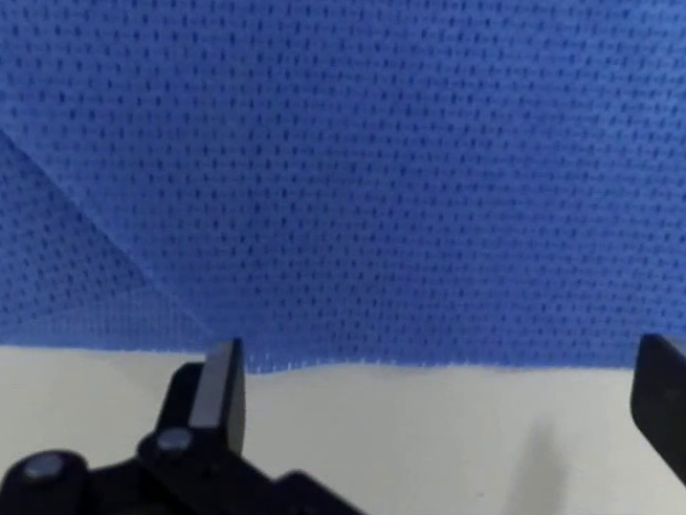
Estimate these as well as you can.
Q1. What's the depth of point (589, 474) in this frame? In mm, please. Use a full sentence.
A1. Seen from the camera, point (589, 474) lies at a depth of 212 mm.

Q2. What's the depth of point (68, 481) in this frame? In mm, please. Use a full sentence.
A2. Seen from the camera, point (68, 481) lies at a depth of 102 mm.

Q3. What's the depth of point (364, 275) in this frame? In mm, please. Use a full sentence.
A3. Seen from the camera, point (364, 275) lies at a depth of 179 mm.

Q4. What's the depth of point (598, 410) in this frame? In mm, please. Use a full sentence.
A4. Seen from the camera, point (598, 410) lies at a depth of 205 mm.

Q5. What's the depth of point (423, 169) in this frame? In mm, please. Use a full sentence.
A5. Seen from the camera, point (423, 169) lies at a depth of 171 mm.

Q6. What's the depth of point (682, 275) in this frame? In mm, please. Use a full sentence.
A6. Seen from the camera, point (682, 275) lies at a depth of 192 mm.

